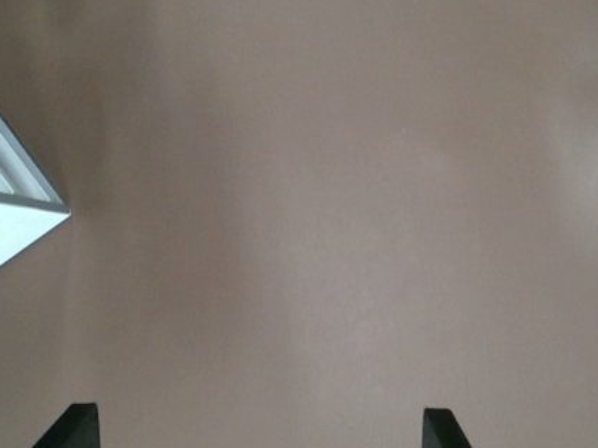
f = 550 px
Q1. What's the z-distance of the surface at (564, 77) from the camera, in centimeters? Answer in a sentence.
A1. The range from the camera to the surface at (564, 77) is 54.5 centimeters.

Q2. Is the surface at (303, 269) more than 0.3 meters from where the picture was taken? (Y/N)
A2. Y

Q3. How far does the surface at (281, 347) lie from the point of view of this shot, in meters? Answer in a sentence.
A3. The surface at (281, 347) appears at a camera distance of 0.530 meters.

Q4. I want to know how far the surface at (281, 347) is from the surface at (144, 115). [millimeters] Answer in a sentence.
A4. The surface at (281, 347) and the surface at (144, 115) sit about 262 millimeters from each other.

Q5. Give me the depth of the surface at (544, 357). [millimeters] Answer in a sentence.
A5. In this image, the depth of the surface at (544, 357) is roughly 532 millimeters.

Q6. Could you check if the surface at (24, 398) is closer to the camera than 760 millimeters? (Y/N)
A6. Y

